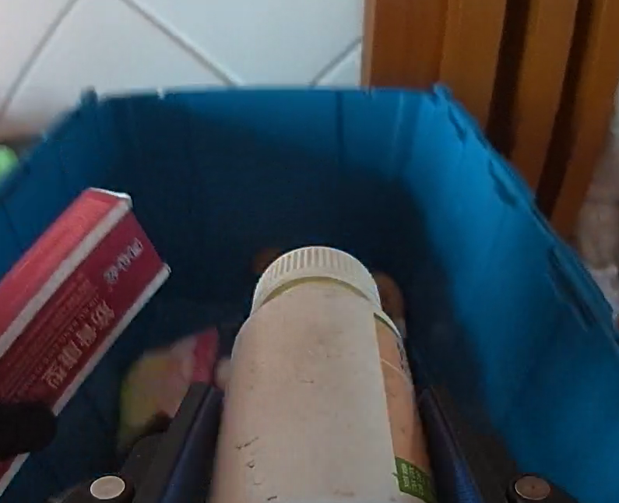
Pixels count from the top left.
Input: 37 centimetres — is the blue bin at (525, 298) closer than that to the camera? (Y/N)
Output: Y.
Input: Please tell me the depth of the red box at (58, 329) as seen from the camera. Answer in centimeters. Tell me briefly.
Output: Depth: 14.9 centimetres.
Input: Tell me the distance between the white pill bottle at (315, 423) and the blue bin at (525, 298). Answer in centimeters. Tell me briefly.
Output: About 23.8 centimetres, straight-line.
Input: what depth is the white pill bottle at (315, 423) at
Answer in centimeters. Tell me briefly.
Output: Roughly 8.4 centimetres from the viewpoint.
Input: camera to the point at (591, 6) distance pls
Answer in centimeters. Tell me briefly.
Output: I'd say 64.1 centimetres.
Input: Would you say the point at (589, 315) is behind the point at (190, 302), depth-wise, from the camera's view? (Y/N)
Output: N.
